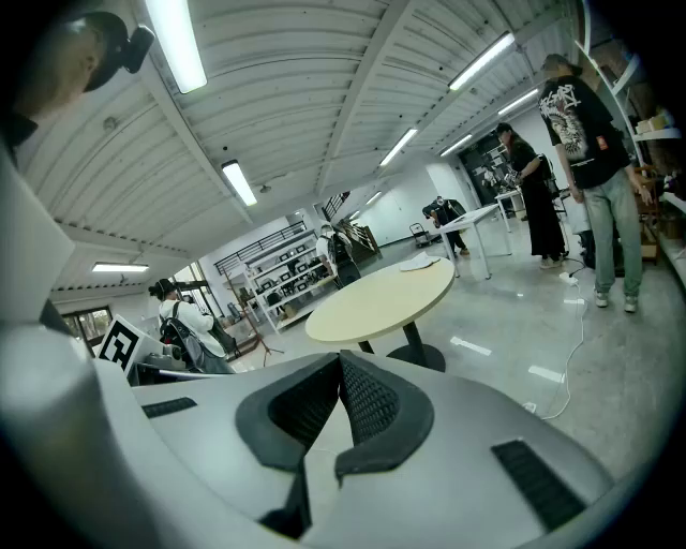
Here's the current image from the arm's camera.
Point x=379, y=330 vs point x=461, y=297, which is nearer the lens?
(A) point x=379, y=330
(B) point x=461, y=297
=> (A)
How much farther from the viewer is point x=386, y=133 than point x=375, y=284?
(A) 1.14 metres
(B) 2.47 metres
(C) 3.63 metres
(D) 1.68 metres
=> (D)
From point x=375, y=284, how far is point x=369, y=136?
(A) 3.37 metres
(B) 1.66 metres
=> (A)
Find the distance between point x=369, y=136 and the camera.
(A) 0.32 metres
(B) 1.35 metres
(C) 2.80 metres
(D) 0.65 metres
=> (C)
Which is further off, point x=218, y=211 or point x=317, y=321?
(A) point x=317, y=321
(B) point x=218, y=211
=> (B)
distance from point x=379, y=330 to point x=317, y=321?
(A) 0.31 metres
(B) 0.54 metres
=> (B)
